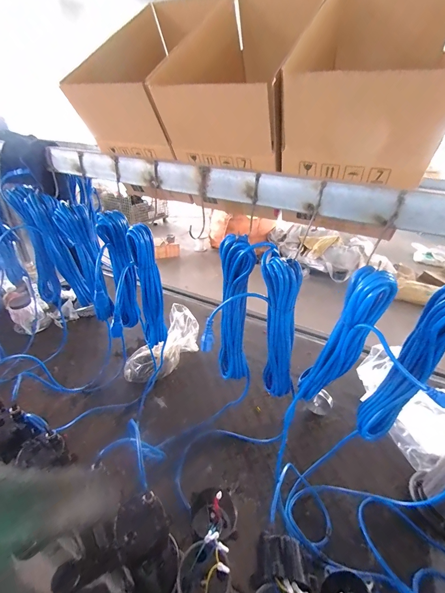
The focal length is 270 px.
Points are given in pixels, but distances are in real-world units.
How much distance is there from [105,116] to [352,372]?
1.248 meters

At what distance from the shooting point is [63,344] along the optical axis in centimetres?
137.9

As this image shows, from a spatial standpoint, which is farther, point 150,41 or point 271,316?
point 150,41

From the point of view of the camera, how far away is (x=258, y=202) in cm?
48.0

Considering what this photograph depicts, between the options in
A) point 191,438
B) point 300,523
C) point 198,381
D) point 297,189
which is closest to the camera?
point 297,189

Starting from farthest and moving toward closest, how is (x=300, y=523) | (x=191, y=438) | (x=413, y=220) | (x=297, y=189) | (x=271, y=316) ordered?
(x=191, y=438) → (x=300, y=523) → (x=271, y=316) → (x=297, y=189) → (x=413, y=220)

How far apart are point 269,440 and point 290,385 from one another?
352 mm

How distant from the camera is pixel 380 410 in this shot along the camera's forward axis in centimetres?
50.8

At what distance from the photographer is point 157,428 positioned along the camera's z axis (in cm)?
87.9

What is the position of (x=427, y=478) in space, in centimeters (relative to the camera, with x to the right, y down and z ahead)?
(53.8, 47.8, 69.6)

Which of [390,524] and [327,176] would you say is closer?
[327,176]

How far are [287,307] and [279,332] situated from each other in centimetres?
6.3

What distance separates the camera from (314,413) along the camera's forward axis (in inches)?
35.88

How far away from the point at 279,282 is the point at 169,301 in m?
1.238

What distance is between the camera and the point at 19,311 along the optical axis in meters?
1.257

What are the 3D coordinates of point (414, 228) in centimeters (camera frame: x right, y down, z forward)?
(28.3, -10.0, 39.2)

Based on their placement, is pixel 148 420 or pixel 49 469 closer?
pixel 49 469

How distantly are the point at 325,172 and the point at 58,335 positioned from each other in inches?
56.36

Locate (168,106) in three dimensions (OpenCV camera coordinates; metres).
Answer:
(-0.091, -0.320, 0.447)

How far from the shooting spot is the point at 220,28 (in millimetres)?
563

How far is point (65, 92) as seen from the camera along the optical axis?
20.78 inches

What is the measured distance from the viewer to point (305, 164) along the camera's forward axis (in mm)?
446

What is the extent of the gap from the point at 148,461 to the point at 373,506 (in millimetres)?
622
